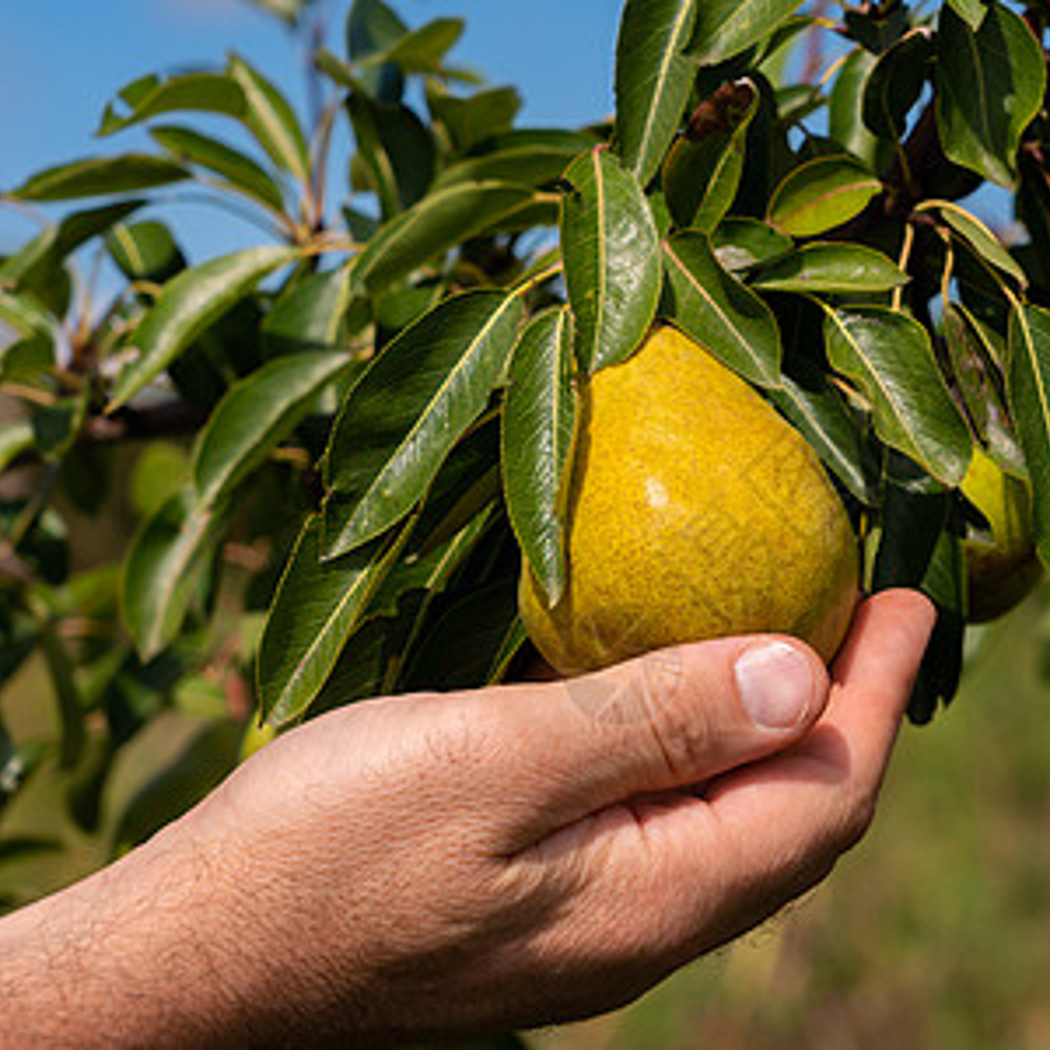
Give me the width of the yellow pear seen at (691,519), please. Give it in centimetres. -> The yellow pear seen at (691,519): about 6.0 centimetres.
